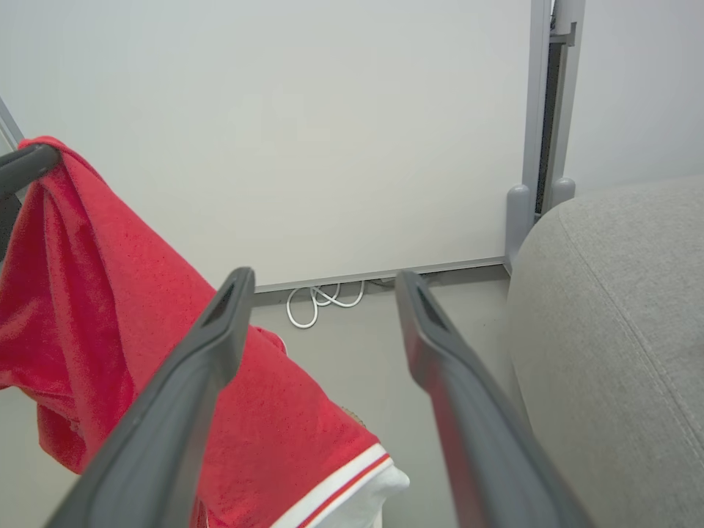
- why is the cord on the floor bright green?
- The cord on the floor is actually white, not green.
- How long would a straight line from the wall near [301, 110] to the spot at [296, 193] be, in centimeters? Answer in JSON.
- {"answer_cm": 16.1}
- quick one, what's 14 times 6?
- 14 times 6 is 84.
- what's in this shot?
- A red cloth with a white striped edge hangs from a dark bar near the gripper's two fingers, with a grey upholstered piece on the right and white panels behind.
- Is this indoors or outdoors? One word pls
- Indoors
